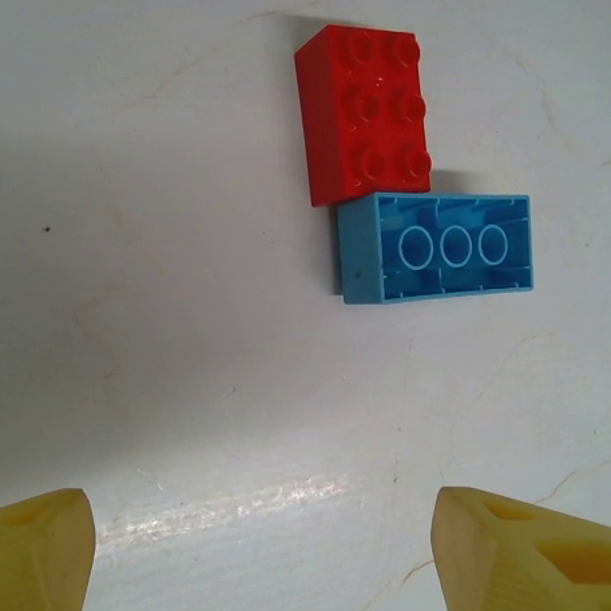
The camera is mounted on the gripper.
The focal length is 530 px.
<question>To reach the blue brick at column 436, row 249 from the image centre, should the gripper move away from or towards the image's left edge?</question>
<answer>away from</answer>
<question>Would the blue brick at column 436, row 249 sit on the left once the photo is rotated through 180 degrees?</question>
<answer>yes</answer>
